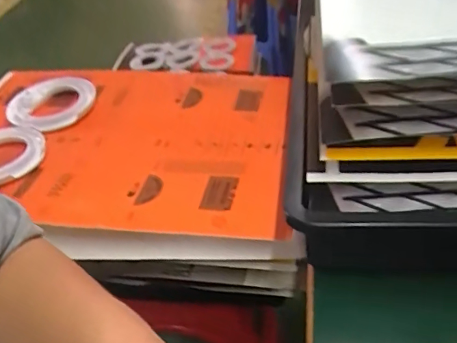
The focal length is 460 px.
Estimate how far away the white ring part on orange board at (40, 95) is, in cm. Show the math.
Edges: (5, 117), (96, 90)
Physical size ≈ 15.0 cm
Apparent size = sqrt((96 - 5)^2 + (117 - 90)^2) = 95 px
Distance = focal length * physical size / apparent size = 460 * 15.0 / 95 = 72.6 cm
